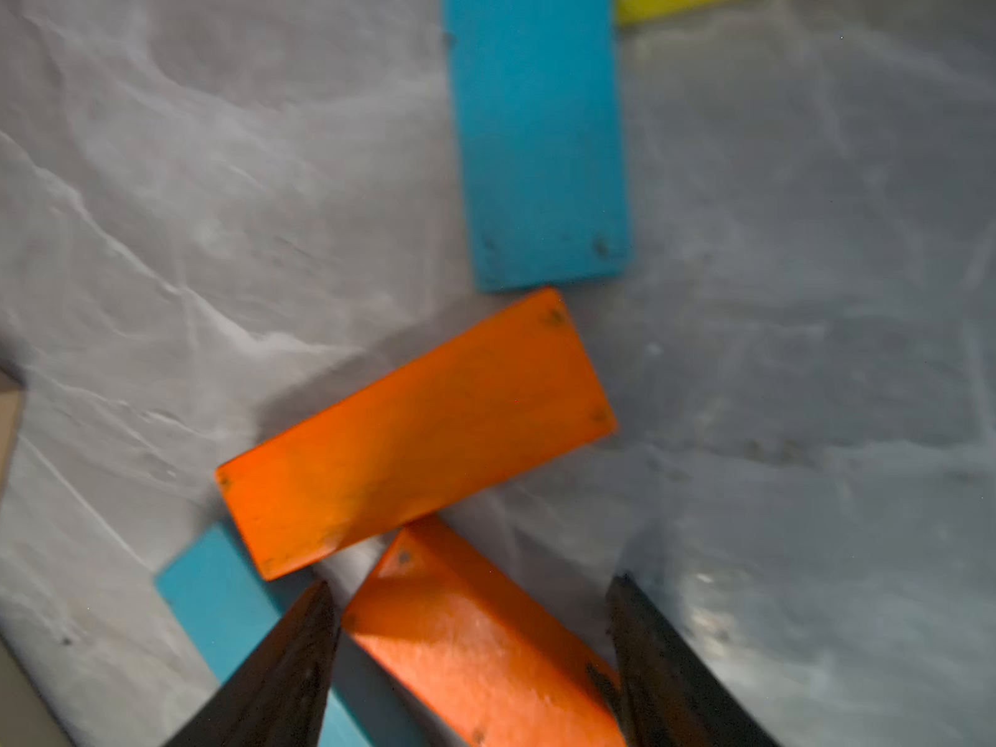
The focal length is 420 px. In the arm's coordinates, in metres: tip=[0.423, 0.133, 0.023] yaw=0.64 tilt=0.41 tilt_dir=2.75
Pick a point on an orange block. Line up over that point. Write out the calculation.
Orange block: at (469, 646)
Spot straight below the gripper: (475, 604)
Error right in the image ≈ 0.001 m
Error up in the image ≈ -0.004 m
Image right, in the arm's axes = (cos(yaw), sin(yaw)) = (cos(0.64), sin(0.64)) = (0.802, 0.597)
Image up, in the arm's axes = (-sin(yaw), cos(yaw)) = (-0.597, 0.802)
Move = error right × image right + error up × image up = 0.001 × (0.802, 0.597) + (-0.004) × (-0.597, 0.802) = (0.003, -0.003) m
Goal = tip + move = (0.423, 0.133) + (0.003, -0.003) = (0.426, 0.130) m
Distance to move = √(0.003² + (-0.003)²) = 0.004 m
Lined up before moving (within 0.02 m)? 0.004 < 0.02, so yes
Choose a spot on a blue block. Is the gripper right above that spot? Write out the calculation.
Blue block: at (210, 595)
Spot straight below the gripper: (475, 604)
Error right in the image ≈ -0.068 m
Error up in the image ≈ -0.006 m (as if seen from straight overhead; perspective puts the point's pixel above the landing spot)
Image right, in the arm's axes = (cos(yaw), sin(yaw)) = (cos(0.64), sin(0.64)) = (0.802, 0.597)
Image up, in the arm's axes = (-sin(yaw), cos(yaw)) = (-0.597, 0.802)
Move = error right × image right + error up × image up = -0.068 × (0.802, 0.597) + (-0.006) × (-0.597, 0.802) = (-0.051, -0.045) m
Goal = tip + move = (0.423, 0.133) + (-0.051, -0.045) = (0.372, 0.088) m
Distance to move = √((-0.051)² + (-0.045)²) = 0.068 m
Lined up (within 0.02 m)? 0.068 ≥ 0.02, so no
